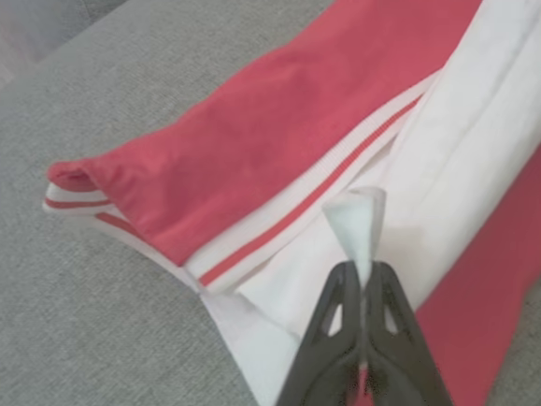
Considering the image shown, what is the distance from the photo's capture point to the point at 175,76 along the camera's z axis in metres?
0.246

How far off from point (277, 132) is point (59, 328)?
0.372 ft

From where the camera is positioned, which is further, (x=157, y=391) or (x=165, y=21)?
(x=165, y=21)

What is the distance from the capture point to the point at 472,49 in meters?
0.138

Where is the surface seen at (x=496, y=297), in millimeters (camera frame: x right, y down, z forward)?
(72, 30, 135)

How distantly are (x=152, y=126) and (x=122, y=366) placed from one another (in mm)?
110

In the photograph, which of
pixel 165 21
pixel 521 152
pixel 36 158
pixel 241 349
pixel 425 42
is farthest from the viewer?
pixel 165 21

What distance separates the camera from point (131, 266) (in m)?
0.193

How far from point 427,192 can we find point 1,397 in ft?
0.565

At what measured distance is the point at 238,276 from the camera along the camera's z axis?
151 millimetres

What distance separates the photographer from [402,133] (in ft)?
0.463

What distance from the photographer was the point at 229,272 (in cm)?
15.2

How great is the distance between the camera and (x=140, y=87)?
9.84 inches

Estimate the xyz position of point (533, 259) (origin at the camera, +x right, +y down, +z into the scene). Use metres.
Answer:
(0.088, 0.019, 0.139)

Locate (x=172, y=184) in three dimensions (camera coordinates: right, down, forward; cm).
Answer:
(-3.1, -0.6, 15.8)

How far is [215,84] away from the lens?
232 millimetres

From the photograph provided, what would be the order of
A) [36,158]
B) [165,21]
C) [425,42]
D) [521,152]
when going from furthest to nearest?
1. [165,21]
2. [36,158]
3. [425,42]
4. [521,152]

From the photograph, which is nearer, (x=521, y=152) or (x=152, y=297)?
(x=521, y=152)

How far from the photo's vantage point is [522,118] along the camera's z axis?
0.403ft

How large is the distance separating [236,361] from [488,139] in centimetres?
11.1

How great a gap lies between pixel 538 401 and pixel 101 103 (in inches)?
9.41

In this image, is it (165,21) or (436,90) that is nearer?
(436,90)

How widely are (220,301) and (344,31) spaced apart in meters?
0.112
